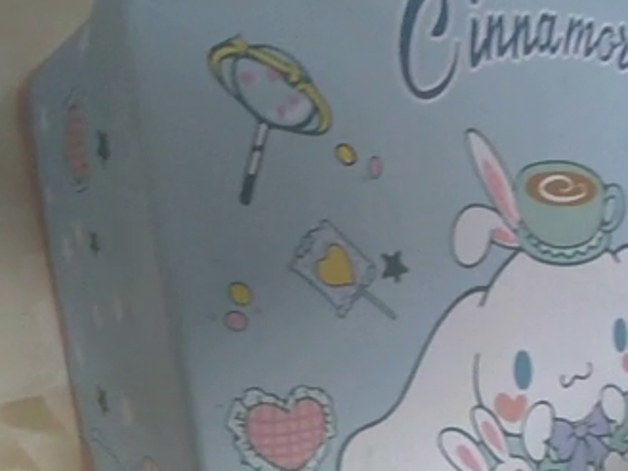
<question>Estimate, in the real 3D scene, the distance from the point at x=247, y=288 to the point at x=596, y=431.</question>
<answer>95 mm</answer>
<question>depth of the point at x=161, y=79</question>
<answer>113 mm</answer>
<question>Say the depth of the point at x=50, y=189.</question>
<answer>165 mm</answer>
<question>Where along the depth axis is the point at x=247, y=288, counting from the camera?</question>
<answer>118 mm</answer>
